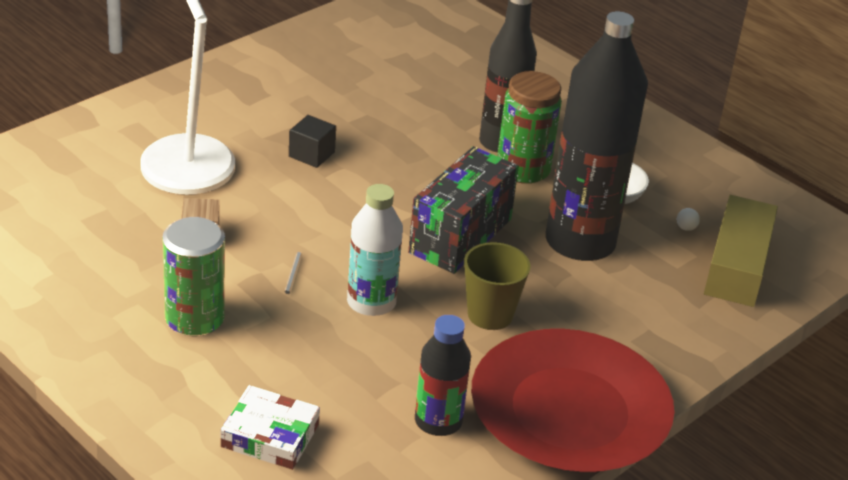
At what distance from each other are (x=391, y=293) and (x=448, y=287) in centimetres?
8.8

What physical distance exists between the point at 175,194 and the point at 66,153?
0.16 m

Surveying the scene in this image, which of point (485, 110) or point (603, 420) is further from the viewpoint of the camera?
point (485, 110)

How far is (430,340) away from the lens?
1.62 m

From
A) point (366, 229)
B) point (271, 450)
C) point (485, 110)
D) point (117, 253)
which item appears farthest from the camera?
point (485, 110)

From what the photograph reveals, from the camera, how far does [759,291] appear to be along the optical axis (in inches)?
74.98

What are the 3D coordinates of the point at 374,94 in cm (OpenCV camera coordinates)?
(-6.7, -19.8, 217.2)

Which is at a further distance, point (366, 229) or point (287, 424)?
point (366, 229)

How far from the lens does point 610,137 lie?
5.943 feet

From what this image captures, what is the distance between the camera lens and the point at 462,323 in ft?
5.29

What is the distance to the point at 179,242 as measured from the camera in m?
1.70

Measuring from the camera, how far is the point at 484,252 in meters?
1.81

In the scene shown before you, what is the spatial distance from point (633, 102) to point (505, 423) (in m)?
0.39

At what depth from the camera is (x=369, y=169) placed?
6.677 feet

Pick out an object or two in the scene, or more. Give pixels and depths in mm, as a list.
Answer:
- jar [530,124]: 1974 mm
- cup [494,283]: 1755 mm

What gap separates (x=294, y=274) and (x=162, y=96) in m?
0.41

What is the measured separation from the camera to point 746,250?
1884mm

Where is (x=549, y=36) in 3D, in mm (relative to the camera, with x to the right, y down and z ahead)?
(295, -478, 3747)
